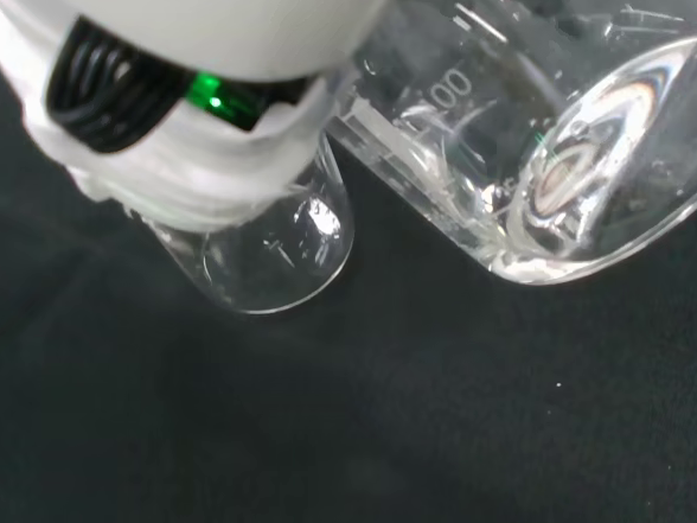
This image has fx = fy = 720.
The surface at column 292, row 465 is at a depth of 214 mm.
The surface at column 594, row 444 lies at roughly 199 mm from the camera.
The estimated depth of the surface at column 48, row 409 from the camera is 243 mm.
